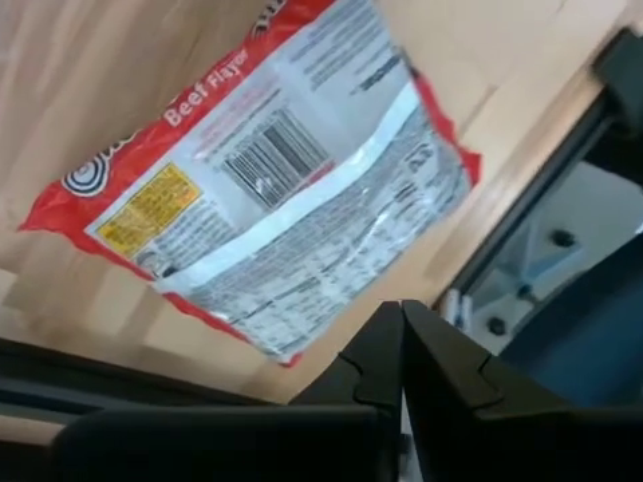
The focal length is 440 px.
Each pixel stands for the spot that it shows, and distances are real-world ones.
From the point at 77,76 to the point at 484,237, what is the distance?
200mm

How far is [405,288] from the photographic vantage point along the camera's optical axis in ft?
0.784

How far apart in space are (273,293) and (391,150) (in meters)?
0.070

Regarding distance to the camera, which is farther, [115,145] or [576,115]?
[576,115]

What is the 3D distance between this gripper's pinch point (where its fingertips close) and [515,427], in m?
0.064

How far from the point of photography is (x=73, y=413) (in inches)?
7.64

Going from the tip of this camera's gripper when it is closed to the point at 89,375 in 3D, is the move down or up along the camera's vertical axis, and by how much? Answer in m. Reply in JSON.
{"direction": "down", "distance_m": 0.039}

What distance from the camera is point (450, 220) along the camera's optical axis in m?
0.225

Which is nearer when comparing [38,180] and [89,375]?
[38,180]

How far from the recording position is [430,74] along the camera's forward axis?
0.186m

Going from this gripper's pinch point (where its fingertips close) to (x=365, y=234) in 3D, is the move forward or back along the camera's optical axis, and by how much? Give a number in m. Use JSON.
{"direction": "forward", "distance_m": 0.059}

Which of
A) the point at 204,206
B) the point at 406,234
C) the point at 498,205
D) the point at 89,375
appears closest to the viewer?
the point at 204,206

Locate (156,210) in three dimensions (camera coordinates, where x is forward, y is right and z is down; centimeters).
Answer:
(15.1, -5.5, -1.0)

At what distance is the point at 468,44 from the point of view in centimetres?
18.5

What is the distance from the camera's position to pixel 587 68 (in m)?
0.205

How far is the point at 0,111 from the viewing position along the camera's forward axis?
6.08 inches

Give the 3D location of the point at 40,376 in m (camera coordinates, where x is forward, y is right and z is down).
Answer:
(0.188, -0.114, 0.056)

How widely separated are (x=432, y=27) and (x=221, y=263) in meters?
0.128

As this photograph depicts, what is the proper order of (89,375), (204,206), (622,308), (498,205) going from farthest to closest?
1. (622,308)
2. (498,205)
3. (89,375)
4. (204,206)

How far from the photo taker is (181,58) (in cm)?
16.0

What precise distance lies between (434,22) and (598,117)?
113 millimetres

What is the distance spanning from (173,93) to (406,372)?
0.436 ft

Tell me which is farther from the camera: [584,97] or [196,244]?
[584,97]

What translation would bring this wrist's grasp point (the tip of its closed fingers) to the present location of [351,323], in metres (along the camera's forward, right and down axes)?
(0.132, -0.004, 0.026)

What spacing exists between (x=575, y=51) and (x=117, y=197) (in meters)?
0.212

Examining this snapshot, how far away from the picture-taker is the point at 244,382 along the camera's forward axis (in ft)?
0.780

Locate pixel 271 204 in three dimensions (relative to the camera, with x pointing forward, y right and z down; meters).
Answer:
(0.152, -0.017, -0.013)
